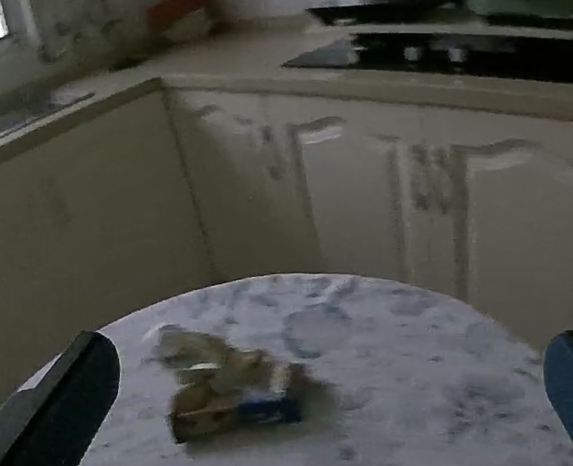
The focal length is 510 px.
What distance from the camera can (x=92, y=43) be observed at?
1.771 m

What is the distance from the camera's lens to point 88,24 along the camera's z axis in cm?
174.2

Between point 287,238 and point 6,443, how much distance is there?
4.256 feet

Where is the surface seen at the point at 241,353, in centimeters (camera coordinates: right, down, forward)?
(-4.3, 11.4, 47.6)

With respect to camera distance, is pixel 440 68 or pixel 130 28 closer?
pixel 440 68

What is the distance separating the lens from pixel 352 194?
1131 millimetres

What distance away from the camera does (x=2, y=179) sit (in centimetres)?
112.1

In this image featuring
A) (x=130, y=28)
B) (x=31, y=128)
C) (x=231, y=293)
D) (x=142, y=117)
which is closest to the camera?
(x=231, y=293)

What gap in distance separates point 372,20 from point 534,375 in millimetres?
842

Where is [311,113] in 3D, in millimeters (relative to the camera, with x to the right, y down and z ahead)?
(52, -257, 1089)

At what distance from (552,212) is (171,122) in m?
1.063

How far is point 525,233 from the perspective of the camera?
0.884m

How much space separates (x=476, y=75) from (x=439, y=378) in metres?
0.644

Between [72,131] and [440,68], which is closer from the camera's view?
[440,68]

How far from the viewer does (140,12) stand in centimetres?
186.8

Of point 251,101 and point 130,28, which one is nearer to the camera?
point 251,101

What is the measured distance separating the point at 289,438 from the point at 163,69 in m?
1.283

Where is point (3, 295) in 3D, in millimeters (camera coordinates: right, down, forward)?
(-734, 175, 1181)

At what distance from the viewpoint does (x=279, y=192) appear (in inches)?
50.85

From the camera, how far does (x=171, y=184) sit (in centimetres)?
150.7

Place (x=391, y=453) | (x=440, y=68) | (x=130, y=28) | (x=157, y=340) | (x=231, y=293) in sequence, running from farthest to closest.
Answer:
1. (x=130, y=28)
2. (x=440, y=68)
3. (x=231, y=293)
4. (x=157, y=340)
5. (x=391, y=453)

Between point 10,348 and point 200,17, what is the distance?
137.1 centimetres

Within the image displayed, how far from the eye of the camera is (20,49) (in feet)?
5.264
